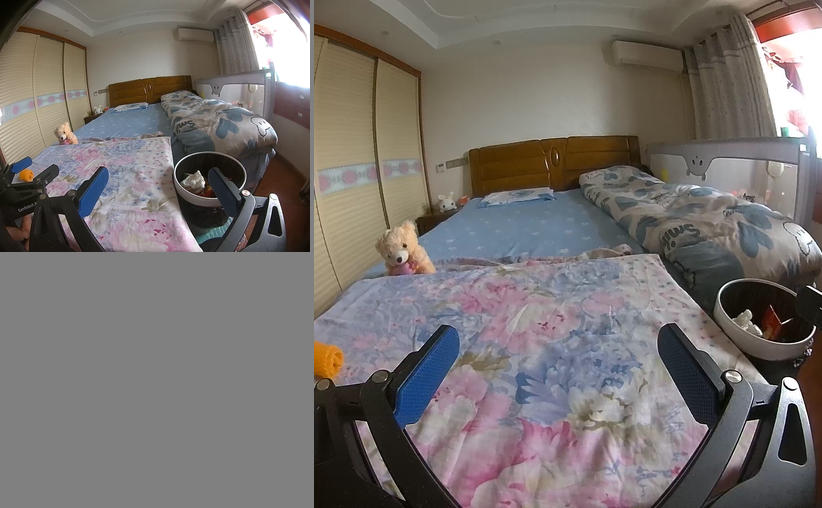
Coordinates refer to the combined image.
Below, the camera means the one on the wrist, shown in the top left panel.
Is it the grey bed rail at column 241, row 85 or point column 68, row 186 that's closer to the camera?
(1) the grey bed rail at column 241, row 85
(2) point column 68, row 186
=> 2
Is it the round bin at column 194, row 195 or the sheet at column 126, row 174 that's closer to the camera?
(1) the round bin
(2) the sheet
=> 1
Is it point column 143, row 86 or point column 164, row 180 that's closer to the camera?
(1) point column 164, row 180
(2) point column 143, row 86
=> 1
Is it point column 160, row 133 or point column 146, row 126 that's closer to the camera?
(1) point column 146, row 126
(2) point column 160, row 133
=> 2
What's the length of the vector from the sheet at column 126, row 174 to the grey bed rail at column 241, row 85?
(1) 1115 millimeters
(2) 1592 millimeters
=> 1
